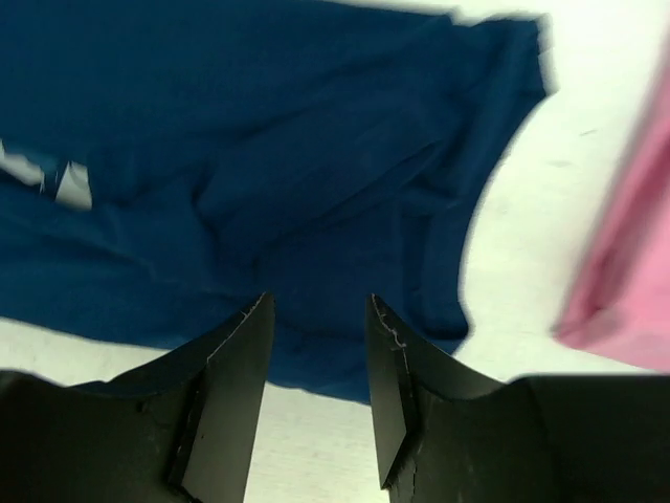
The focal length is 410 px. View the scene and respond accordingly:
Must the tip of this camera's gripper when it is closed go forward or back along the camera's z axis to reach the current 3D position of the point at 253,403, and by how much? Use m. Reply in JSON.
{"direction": "back", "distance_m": 0.033}

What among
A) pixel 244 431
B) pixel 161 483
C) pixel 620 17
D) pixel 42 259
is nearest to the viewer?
pixel 161 483

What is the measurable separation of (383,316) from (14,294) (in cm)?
26.2

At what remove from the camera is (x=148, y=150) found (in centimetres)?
23.8

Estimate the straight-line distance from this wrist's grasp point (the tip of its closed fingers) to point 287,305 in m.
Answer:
0.111

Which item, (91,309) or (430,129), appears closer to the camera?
(430,129)

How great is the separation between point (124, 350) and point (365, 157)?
20.4 centimetres

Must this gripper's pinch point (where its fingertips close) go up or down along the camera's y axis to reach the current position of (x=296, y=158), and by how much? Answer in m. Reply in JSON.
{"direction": "up", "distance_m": 0.070}

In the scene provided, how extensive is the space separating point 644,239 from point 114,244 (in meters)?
0.284

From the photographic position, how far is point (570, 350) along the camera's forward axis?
266 millimetres

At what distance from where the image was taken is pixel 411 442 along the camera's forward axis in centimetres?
6.7

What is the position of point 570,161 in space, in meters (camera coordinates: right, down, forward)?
(0.137, -0.056, 0.238)

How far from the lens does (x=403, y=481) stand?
76 millimetres

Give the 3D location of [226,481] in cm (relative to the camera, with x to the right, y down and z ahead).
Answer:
(-2.3, 4.8, 8.7)

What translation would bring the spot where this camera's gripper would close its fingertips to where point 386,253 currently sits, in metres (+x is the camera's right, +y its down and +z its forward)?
(0.037, -0.019, 0.096)

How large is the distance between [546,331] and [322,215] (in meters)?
0.164

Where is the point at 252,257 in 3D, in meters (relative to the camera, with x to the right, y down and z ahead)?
(-0.049, 0.000, 0.245)

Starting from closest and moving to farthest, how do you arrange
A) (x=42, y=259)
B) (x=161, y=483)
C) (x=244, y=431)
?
(x=161, y=483) < (x=244, y=431) < (x=42, y=259)

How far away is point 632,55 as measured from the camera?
0.732ft

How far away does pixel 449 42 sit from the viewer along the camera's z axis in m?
0.220

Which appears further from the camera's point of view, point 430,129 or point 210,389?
point 430,129

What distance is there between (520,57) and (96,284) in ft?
0.913

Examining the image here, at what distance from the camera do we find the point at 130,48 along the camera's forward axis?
0.227 metres

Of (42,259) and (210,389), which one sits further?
(42,259)

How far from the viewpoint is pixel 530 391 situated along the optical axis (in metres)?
0.036

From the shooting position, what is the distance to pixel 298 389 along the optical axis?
0.275 metres

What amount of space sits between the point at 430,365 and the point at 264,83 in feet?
0.647
